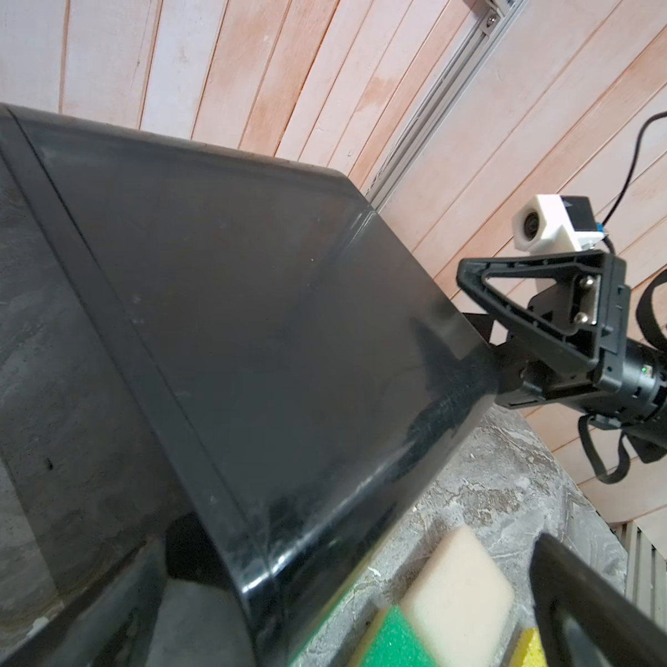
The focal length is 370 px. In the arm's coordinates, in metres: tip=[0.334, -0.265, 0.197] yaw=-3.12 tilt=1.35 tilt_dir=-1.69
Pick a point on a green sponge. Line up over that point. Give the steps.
Green sponge: at (390, 647)
Spot straight below the gripper: (335, 560)
Offset right in the image ≈ 0.137 m
Offset up in the image ≈ 0.021 m (as if seen from straight overhead; perspective puts the point's pixel below the landing spot)
Image right, in the arm's axes = (cos(yaw), sin(yaw)) = (cos(-3.12), sin(-3.12)) = (-1.000, -0.022)
Image up, in the arm's axes = (-sin(yaw), cos(yaw)) = (0.022, -1.000)
Move = offset right × image right + offset up × image up = 0.137 × (-1.000, -0.022) + 0.021 × (0.022, -1.000) = (-0.137, -0.024) m
Target = tip + move = (0.334, -0.265) + (-0.137, -0.024) = (0.197, -0.289) m
Distance to move = √((-0.137)² + (-0.024)²) = 0.139 m
Already lined up (within 0.02 m)? 0.139 ≥ 0.02, so no
